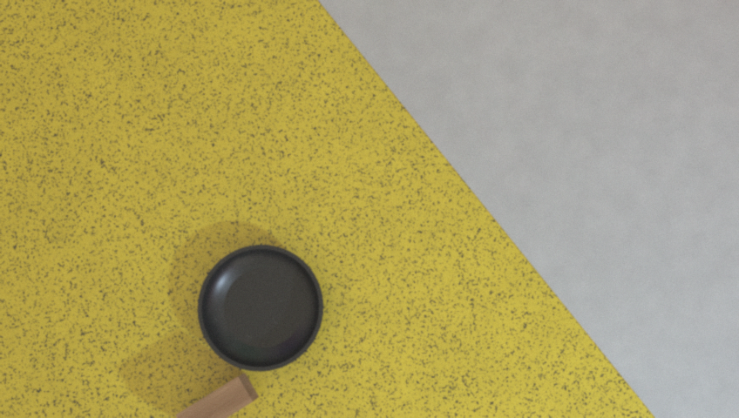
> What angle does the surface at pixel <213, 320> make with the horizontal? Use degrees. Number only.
39
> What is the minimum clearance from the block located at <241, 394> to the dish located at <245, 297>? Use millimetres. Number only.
6
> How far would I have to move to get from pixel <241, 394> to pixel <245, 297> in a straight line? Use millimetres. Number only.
114
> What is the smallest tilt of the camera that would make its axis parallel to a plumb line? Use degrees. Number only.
7
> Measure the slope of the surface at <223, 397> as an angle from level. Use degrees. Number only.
0
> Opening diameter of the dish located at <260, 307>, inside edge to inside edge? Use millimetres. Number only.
131
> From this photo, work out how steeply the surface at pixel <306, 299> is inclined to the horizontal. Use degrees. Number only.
29
